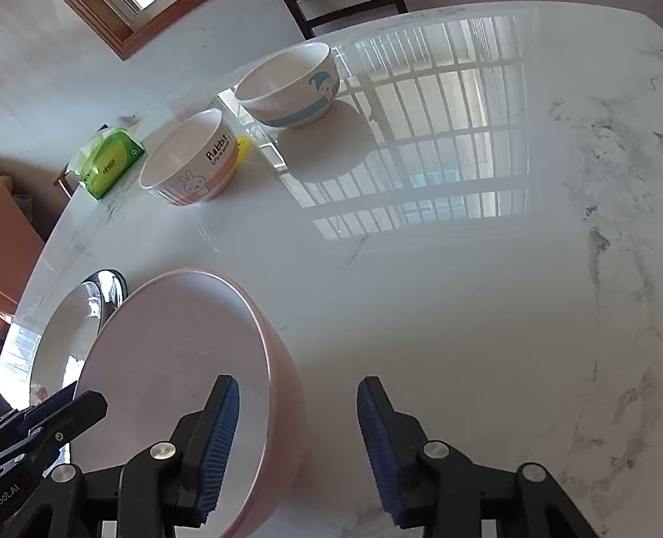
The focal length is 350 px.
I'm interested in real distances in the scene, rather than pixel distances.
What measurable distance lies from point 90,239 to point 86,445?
0.443 metres

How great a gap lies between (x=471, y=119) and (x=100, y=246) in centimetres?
50.6

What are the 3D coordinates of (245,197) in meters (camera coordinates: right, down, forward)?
(-0.082, -0.070, 0.321)

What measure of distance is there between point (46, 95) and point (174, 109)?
4.146ft

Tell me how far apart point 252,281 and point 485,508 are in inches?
8.87

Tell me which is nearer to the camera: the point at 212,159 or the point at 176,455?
the point at 176,455

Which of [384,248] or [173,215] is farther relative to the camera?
[173,215]

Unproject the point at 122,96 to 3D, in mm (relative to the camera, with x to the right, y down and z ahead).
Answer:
(-890, -789, 1177)

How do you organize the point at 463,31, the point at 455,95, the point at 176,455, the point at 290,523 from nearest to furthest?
the point at 176,455, the point at 290,523, the point at 455,95, the point at 463,31

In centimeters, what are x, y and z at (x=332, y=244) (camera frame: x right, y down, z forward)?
(0.1, -1.7, 24.6)

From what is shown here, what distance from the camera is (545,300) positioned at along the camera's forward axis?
16.5 centimetres

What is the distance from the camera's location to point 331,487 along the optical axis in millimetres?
158

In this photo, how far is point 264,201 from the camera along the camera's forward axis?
0.305 meters

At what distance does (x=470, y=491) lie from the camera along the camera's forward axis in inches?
2.40

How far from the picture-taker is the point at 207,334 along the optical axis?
0.176 m

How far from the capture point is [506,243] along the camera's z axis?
192mm

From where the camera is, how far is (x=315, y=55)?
13.03 inches

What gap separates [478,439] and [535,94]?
0.288 meters

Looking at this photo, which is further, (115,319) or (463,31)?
(463,31)

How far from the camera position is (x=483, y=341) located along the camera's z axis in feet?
0.558

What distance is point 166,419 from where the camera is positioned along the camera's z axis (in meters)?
0.176

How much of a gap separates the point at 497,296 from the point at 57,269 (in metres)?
0.679

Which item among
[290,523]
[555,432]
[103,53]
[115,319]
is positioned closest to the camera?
[555,432]
